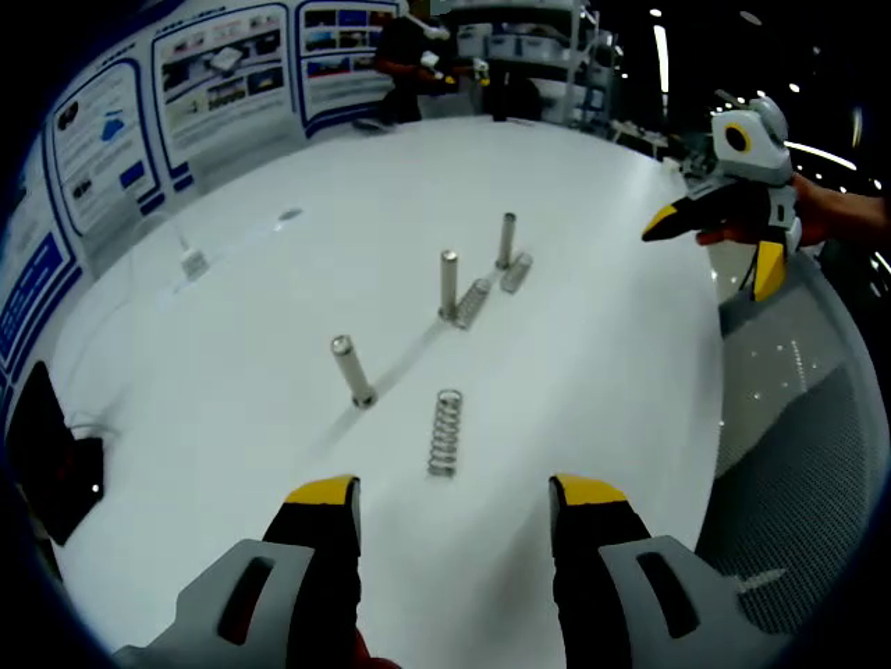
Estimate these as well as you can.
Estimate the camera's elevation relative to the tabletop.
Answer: The camera is at 0.168 m.
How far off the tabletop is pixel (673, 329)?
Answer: Its height is 0.000 m.
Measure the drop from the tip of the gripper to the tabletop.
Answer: The drop is 0.042 m.
